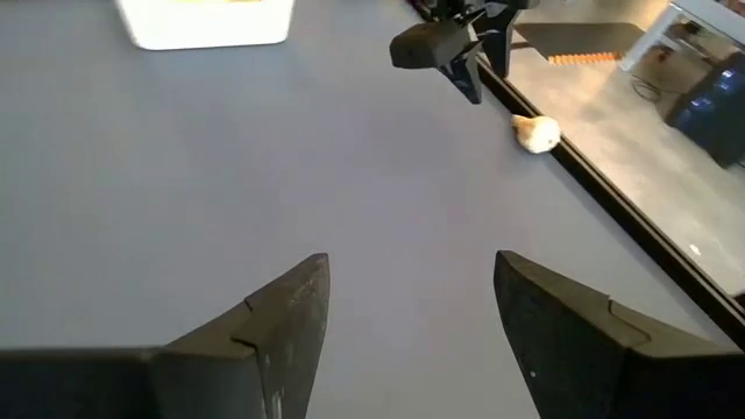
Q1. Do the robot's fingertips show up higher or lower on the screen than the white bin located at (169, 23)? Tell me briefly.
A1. The robot's fingertips are lower in the frame.

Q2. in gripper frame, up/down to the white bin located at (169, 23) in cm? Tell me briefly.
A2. About 10 cm up.

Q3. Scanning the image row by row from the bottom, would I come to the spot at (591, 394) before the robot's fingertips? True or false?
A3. True.

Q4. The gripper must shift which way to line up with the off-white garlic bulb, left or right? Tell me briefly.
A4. Right, no doubt.

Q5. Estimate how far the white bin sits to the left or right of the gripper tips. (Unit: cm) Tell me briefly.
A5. Should be 23 cm left.

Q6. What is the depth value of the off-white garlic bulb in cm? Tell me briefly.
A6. About 44 cm.

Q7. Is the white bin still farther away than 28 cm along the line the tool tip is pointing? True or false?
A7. True.

